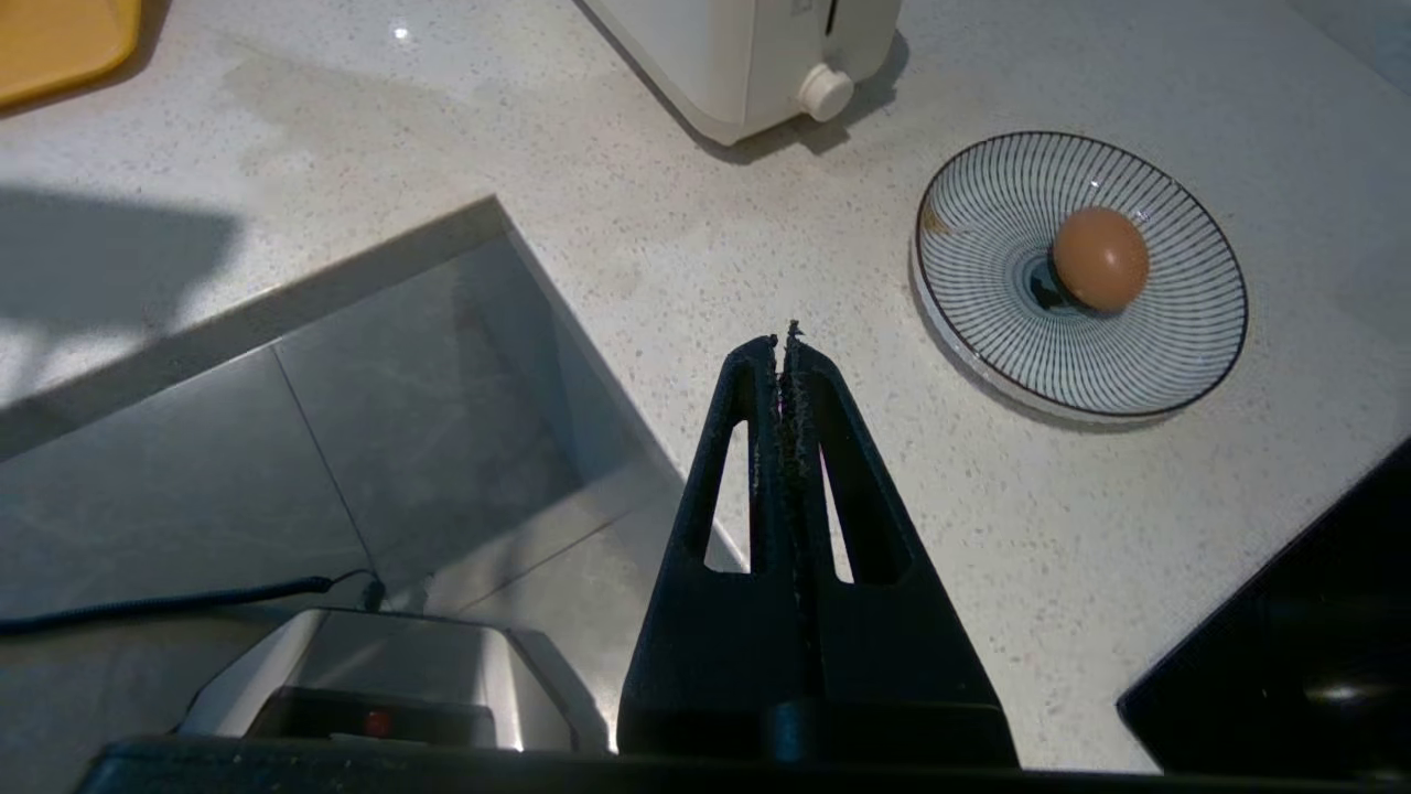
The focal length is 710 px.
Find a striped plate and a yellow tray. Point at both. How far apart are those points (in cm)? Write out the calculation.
Striped plate: pixel (1095, 367), depth: about 37.1 cm
Yellow tray: pixel (66, 36), depth: about 40.4 cm
Offset across the image: about 59.7 cm
Depth offset = 40.4 - 37.1 = 3.3 cm
Straight-line distance = sqrt(offset across the image^2 + depth offset^2) = sqrt(59.7^2 + 3.3^2) = 59.8 cm
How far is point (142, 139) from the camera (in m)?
0.39
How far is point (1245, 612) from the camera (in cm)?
32.6
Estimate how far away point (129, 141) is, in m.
0.38
